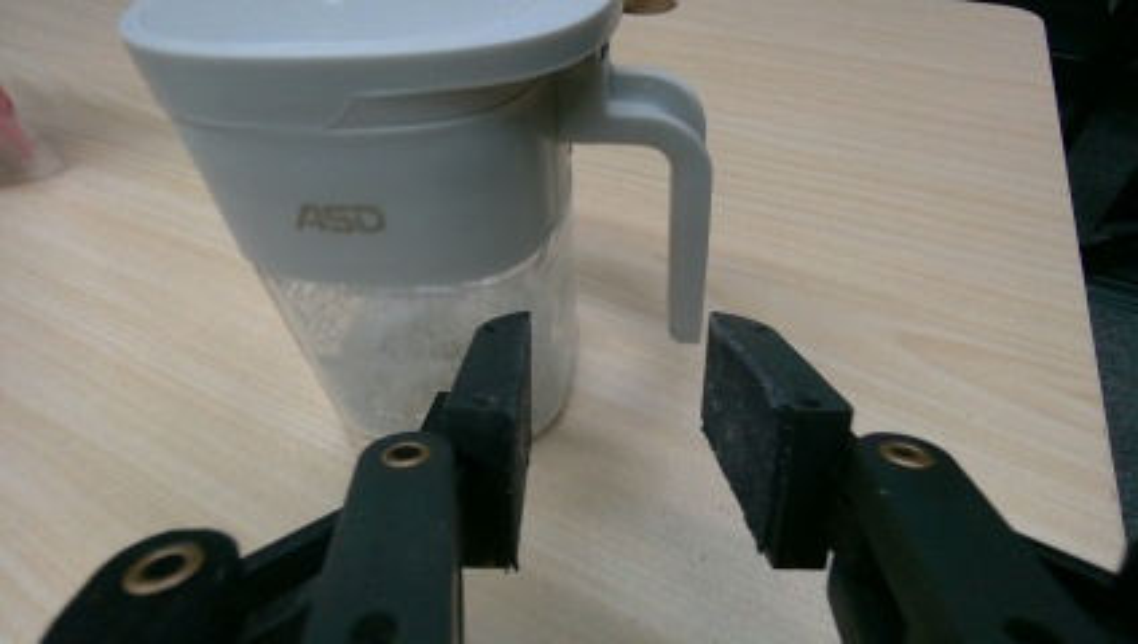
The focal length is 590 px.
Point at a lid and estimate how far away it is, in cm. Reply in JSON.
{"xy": [259, 52], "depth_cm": 8.5}
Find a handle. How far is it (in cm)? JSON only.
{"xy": [626, 105], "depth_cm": 11.8}
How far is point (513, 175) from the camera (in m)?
0.112
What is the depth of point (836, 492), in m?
0.074
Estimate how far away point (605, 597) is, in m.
0.142
